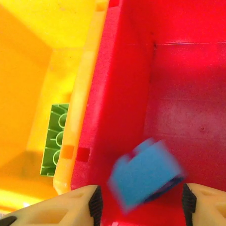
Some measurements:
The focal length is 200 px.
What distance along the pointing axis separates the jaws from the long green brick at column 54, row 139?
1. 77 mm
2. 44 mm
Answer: 1
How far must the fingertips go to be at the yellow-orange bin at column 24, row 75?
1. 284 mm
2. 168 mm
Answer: 2
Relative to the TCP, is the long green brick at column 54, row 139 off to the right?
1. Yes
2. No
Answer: 2
